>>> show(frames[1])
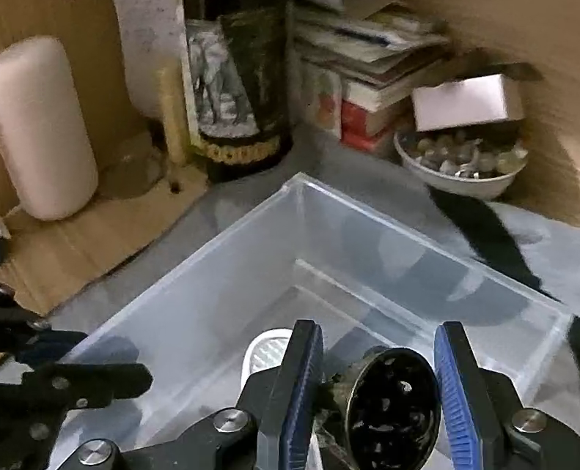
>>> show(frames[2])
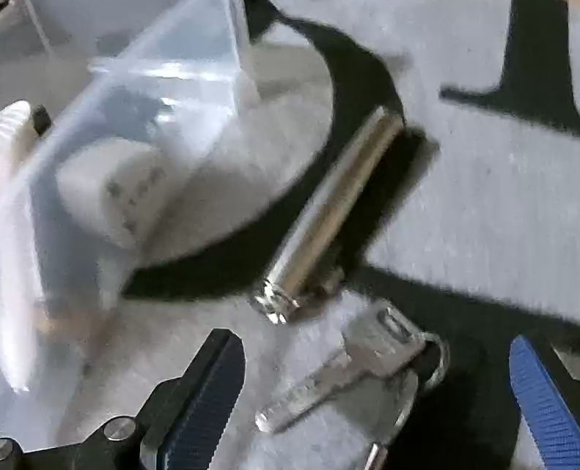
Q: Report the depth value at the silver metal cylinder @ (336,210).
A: 169 mm
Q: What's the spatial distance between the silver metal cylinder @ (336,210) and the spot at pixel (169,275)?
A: 71 mm
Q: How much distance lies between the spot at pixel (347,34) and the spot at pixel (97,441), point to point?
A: 252 mm
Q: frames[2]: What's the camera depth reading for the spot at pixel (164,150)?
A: 184 mm
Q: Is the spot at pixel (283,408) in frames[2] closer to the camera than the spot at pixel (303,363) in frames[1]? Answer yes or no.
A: No
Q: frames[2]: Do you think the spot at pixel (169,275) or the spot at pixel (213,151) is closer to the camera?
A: The spot at pixel (169,275)
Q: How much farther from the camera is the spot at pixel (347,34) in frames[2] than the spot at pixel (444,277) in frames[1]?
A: 41 mm
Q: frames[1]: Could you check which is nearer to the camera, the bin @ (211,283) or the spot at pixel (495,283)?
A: The spot at pixel (495,283)
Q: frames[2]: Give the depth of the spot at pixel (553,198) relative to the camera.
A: 167 mm
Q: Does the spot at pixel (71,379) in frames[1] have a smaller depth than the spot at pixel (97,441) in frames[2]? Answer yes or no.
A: No
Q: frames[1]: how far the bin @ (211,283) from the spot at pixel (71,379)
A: 91 mm
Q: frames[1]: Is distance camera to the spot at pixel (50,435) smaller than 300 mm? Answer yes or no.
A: Yes
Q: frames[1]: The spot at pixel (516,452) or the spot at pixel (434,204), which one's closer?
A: The spot at pixel (516,452)
